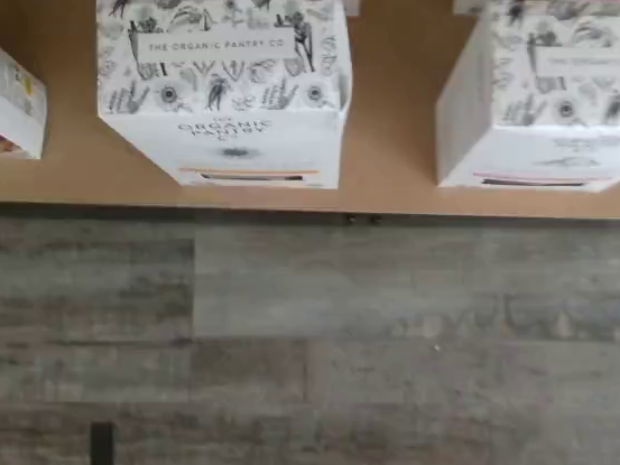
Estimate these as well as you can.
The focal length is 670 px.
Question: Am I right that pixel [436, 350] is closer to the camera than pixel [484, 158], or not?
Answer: no

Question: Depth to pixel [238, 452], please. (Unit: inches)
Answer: about 21.9 inches

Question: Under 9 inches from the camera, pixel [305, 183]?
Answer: no

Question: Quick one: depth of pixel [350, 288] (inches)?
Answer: about 22.5 inches

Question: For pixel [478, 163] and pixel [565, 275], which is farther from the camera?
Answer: pixel [565, 275]

